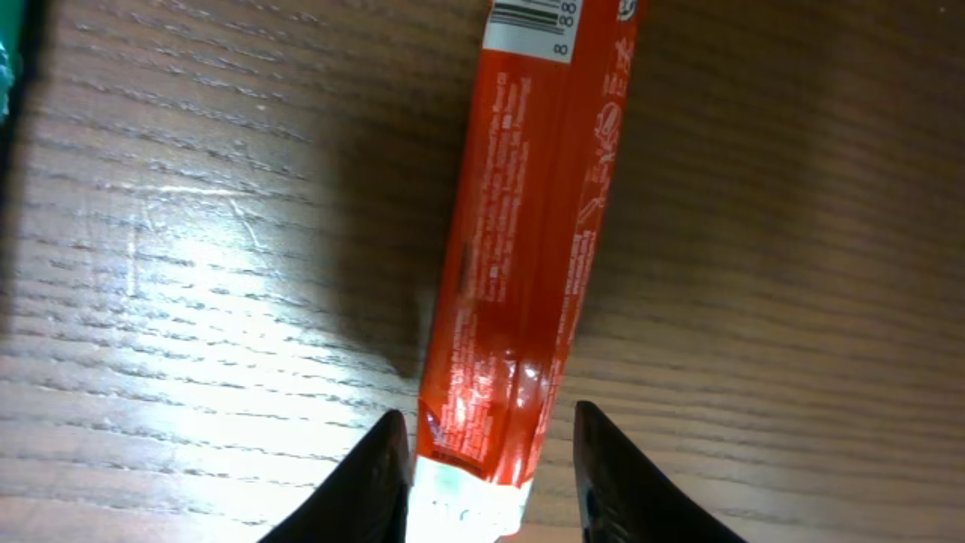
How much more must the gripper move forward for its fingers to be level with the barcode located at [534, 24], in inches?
0.6in
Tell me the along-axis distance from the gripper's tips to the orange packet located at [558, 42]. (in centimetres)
1.6cm
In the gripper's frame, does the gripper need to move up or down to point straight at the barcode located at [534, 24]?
Up
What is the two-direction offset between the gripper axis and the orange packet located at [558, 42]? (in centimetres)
Right by 1.3cm; up by 7.2cm
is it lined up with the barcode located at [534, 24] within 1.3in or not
No
